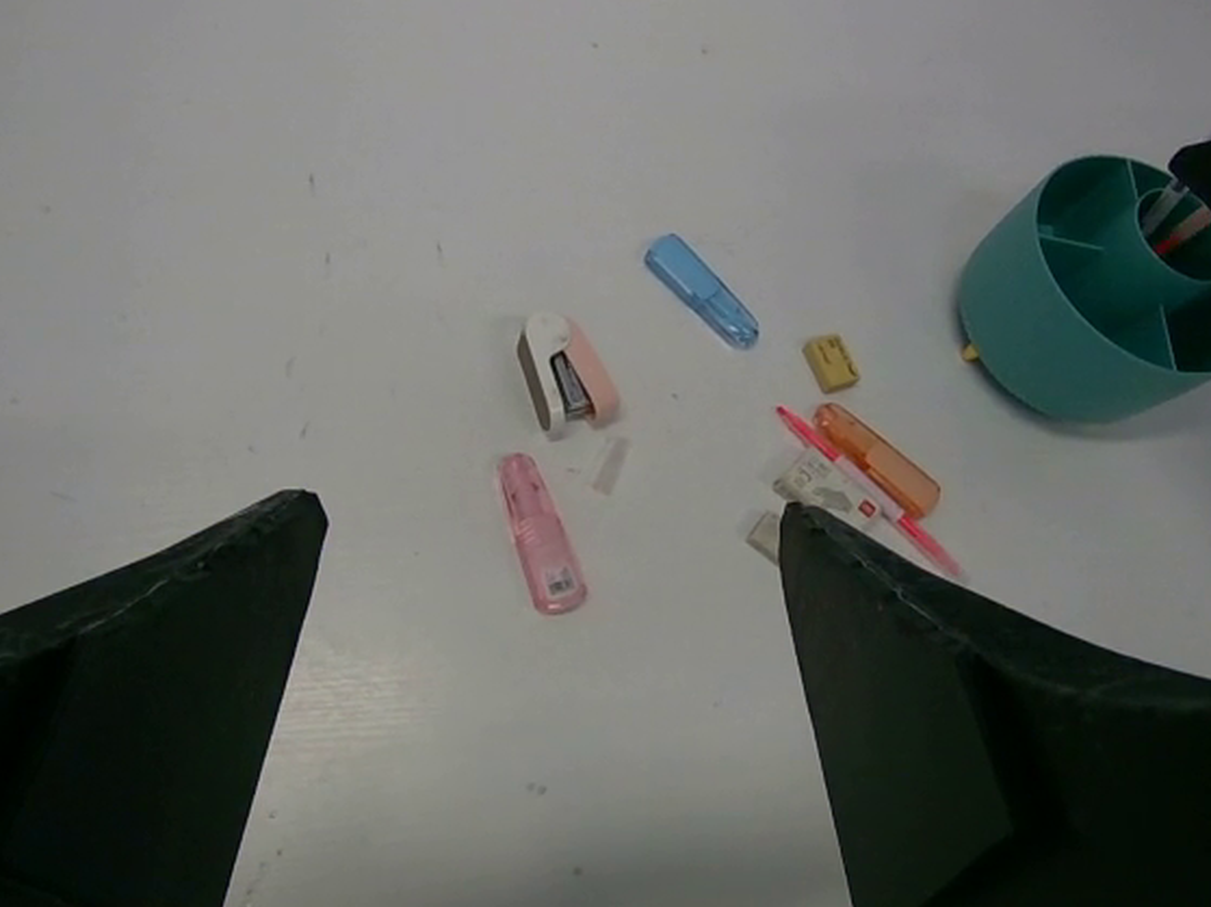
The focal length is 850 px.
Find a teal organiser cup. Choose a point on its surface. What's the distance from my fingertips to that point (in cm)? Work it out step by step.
Where the fingertips would meet: pixel (546, 516), depth: about 14.9 cm
Teal organiser cup: pixel (1092, 327), depth: about 44.9 cm
Forward = object depth - fingertip depth = 44.9 - 14.9 = 30.0 cm
Right of the fingertips: about 27.9 cm
Down from the fingertips: about -6.6 cm
Distance = sqrt(forward^2 + right^2 + down^2) = sqrt(30.0^2 + 27.9^2 + (-6.6)^2) = 41.5 cm
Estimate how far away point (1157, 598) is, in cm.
50.1
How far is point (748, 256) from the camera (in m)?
0.541
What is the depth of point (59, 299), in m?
0.441
